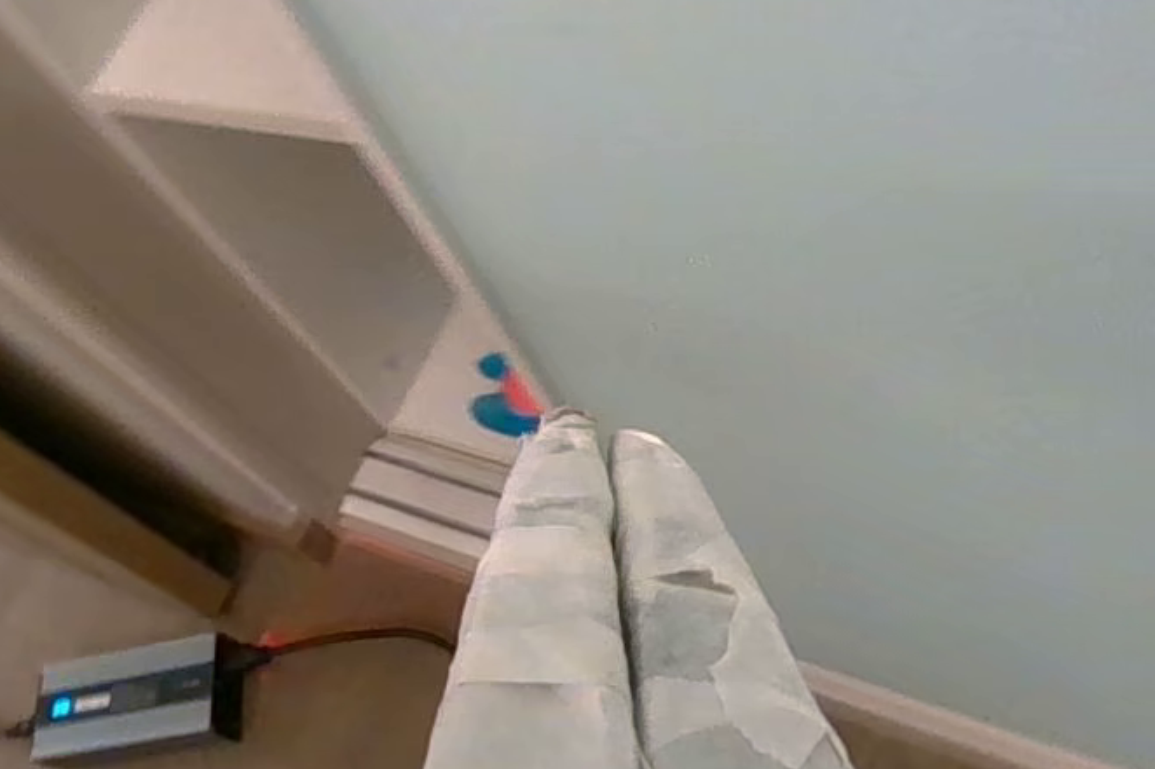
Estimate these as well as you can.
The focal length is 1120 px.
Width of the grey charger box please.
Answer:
4.2in.
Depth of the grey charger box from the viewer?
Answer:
45.2in.
